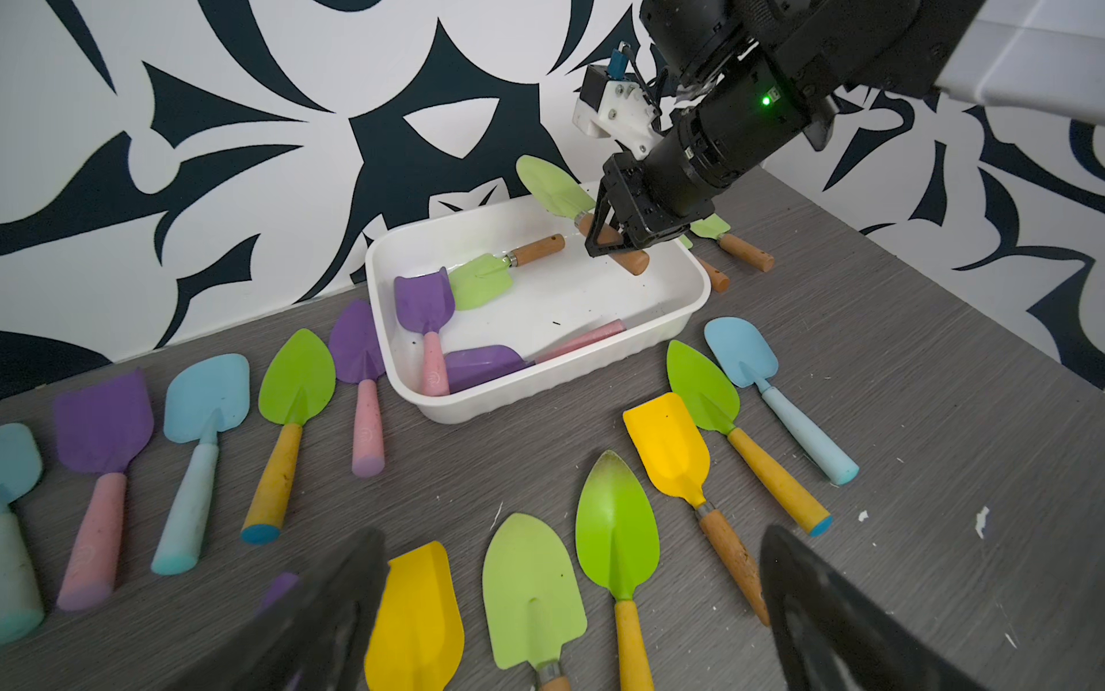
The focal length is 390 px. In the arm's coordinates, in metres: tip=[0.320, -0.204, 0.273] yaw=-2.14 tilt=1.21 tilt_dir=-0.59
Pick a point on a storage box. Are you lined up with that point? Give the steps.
Storage box: pixel (506, 395)
Where the gripper would land if lowered vertically: (551, 657)
Offset right in the image ≈ -0.047 m
Offset up in the image ≈ 0.179 m
Image right, in the arm's axes = (cos(yaw), sin(yaw)) = (cos(-2.14), sin(-2.14)) = (-0.539, -0.842)
Image up, in the arm's axes = (-sin(yaw), cos(yaw)) = (0.842, -0.539)
Move = offset right × image right + offset up × image up = -0.047 × (-0.539, -0.842) + 0.179 × (0.842, -0.539) = (0.176, -0.057) m
Goal = tip + move = (0.320, -0.204) + (0.176, -0.057) = (0.496, -0.261) m
Distance to move = √(0.176² + (-0.057)²) = 0.185 m
Lined up (within 0.02 m)? 0.185 ≥ 0.02, so no
